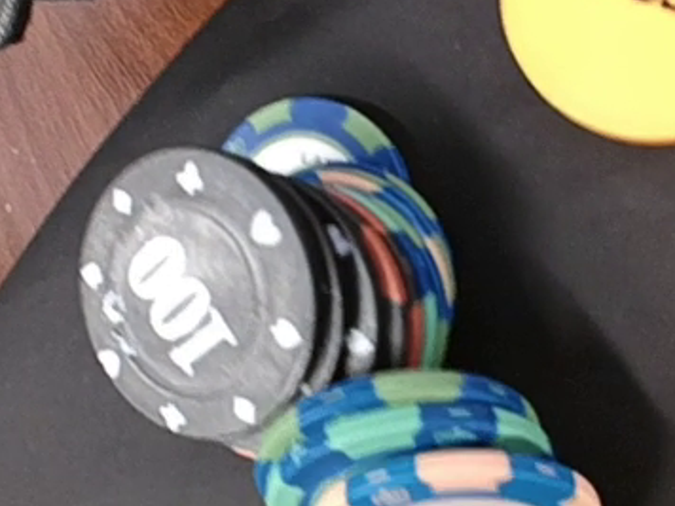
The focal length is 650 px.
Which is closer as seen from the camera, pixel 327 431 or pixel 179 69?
pixel 327 431

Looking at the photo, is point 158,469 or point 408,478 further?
point 158,469

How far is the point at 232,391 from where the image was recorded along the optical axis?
7.9 centimetres

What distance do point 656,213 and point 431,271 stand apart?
0.03 metres

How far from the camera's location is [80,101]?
158 mm

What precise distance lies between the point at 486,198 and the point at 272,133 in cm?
3.9

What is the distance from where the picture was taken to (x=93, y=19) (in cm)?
16.0

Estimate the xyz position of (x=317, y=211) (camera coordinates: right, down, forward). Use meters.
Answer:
(-0.002, -0.005, 0.078)

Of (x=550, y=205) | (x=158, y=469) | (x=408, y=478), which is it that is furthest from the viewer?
(x=158, y=469)

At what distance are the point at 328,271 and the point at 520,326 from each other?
0.114 ft

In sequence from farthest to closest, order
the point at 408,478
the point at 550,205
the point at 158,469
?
the point at 158,469
the point at 550,205
the point at 408,478

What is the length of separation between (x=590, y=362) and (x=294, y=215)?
1.89 inches

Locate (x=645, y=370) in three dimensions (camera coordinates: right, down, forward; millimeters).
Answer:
(44, 17, 83)

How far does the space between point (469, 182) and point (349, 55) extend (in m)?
0.03

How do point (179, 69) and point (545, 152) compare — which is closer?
point (545, 152)

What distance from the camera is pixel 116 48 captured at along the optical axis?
15.3 cm

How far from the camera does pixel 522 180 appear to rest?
9.5 centimetres

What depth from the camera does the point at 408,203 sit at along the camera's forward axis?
0.09 metres

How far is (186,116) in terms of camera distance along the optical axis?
126 millimetres

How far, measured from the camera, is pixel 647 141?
8.4 centimetres

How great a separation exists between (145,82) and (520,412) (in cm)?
11.5

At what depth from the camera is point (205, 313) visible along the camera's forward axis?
3.13 inches

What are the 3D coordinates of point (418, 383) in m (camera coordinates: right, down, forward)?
(0.009, 0.015, 0.074)
